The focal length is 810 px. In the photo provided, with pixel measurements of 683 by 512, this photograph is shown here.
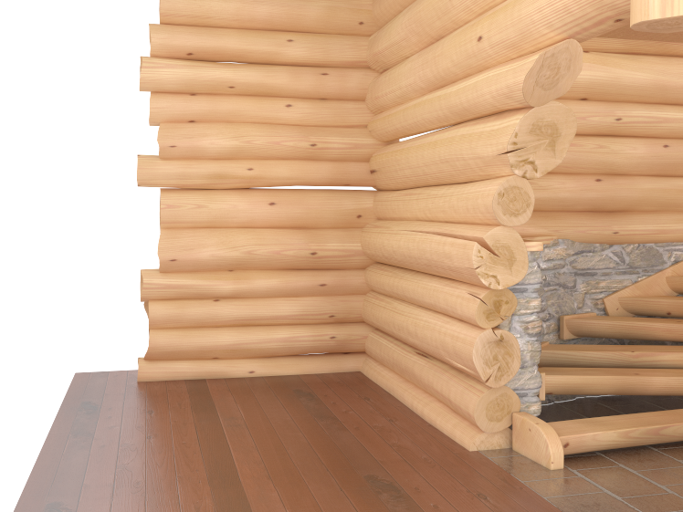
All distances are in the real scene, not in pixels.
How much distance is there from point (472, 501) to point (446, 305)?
1844 millimetres

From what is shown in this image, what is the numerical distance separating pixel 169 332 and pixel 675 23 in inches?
238

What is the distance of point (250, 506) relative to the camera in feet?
15.8

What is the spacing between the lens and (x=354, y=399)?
7.52m

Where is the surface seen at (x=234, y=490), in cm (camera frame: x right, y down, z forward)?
(-66, 145, 510)

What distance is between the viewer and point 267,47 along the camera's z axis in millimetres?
8316

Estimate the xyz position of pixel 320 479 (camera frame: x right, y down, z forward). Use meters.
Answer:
(-0.13, 1.44, 5.29)

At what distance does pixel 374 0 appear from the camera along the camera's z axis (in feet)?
27.9

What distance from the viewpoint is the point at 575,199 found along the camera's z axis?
7246 millimetres

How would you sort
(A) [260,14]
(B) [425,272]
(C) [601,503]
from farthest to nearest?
(A) [260,14] > (B) [425,272] > (C) [601,503]

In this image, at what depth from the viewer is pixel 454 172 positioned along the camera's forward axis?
6.50 m

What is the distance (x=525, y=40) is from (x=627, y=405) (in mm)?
3705

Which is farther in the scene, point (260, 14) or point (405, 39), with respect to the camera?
point (260, 14)

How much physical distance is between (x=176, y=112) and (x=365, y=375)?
335 centimetres

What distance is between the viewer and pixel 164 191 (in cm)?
839

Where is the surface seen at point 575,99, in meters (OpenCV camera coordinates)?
(2.14, -1.43, 7.31)

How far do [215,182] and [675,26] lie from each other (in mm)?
5522

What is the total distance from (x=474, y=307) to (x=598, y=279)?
219 cm

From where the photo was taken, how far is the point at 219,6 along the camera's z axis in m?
8.17

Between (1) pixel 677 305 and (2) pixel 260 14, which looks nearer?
(1) pixel 677 305

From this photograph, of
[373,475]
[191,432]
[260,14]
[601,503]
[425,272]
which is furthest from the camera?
[260,14]

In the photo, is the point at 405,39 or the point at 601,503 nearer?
the point at 601,503

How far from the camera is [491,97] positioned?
5.54 metres
